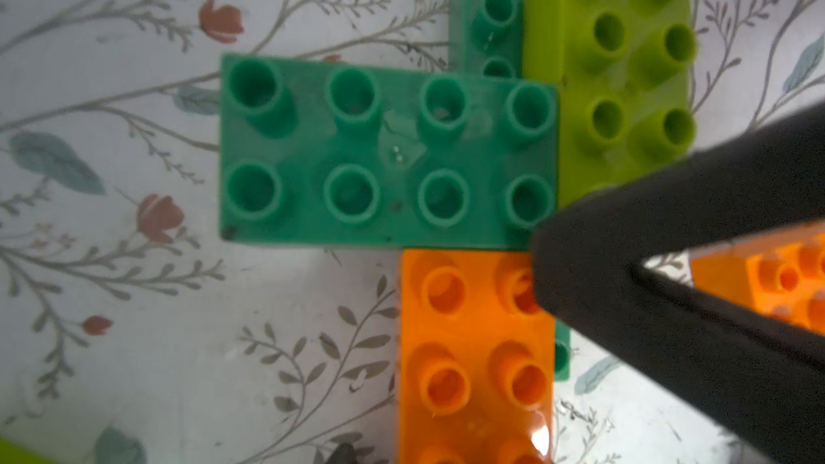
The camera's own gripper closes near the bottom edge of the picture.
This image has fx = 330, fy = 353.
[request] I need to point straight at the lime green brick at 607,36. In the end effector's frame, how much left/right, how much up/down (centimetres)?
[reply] 3.7 centimetres right, then 9.9 centimetres up.
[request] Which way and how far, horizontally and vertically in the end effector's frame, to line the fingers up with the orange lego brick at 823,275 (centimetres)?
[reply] 11.7 centimetres right, then 4.2 centimetres up.
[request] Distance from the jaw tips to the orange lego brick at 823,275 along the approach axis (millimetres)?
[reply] 27 millimetres.
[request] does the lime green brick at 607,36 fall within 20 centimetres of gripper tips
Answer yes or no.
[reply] Yes.
